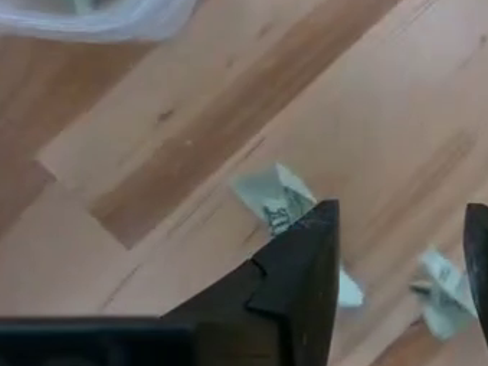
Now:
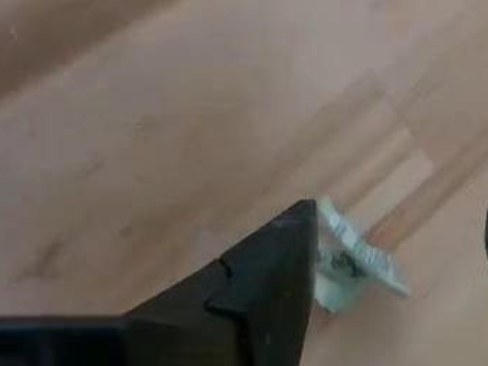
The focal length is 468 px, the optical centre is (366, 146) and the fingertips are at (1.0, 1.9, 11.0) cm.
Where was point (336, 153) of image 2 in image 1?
[438, 199]
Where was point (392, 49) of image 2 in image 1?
[480, 102]
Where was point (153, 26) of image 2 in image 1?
[285, 118]
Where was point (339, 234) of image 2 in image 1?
[444, 276]
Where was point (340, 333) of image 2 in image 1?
[448, 358]
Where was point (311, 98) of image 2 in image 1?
[413, 156]
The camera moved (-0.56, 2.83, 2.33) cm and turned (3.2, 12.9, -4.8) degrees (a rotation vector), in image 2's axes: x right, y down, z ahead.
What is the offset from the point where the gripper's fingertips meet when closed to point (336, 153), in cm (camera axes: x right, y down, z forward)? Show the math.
In image 1: (438, 199)
Lens distortion: small
Corrected for the turn = (438, 199) rotated by (-3.2, -12.9, 4.8) degrees = (326, 227)
Disparity in y = 227 − 153 = 74 px
Pixels from centre = 227 − 146 = 81 px
Depth = (focal length × move down − pixels from centre × move ahead) ÷ disparity = (468 × 2.83 − 81 × 2.33) ÷ 74 = (1324.44 − 188.73) ÷ 74 = 1135.71 ÷ 74 = 15.3 cm
Right of the camera = (x − centre x) × depth ÷ focal length = (336 − 366) × 15.3 ÷ 468 = -1.0 cm
Down from the camera = (y − centre y) × depth ÷ focal length = (153 − 146) × 15.3 ÷ 468 = 0.2 cm
From the fingertips = (right, down, depth) − fingertips = (-1.0, 0.2, 15.3) − (1.0, 1.9, 11.0) = (-2.0, -1.7, 4.3) cm
Would closing now pinch that exact spot? no
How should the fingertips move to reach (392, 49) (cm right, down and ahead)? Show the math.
In image 1: (480, 102)
Lens distortion: small
Corrected for the turn = (480, 102) rotated by (-3.2, -12.9, 4.8) degrees = (374, 134)
Disparity in y = 134 − 49 = 85 px
Pixels from centre = 134 − 146 = -12 px
Depth = (focal length × move down − pixels from centre × move ahead) ÷ disparity = (468 × 2.83 − (-12) × 2.33) ÷ 85 = (1324.44 − (-27.96)) ÷ 85 = 1352.4 ÷ 85 = 15.9 cm
Right of the camera = (x − centre x) × depth ÷ focal length = (392 − 366) × 15.9 ÷ 468 = 0.9 cm
Down from the camera = (y − centre y) × depth ÷ focal length = (49 − 146) × 15.9 ÷ 468 = -3.3 cm
From the fingertips = (right, down, depth) − fingertips = (0.9, -3.3, 15.9) − (1.0, 1.9, 11.0) = (-0.1, -5.2, 4.9) cm
Would closing now pinch that exact spot? no
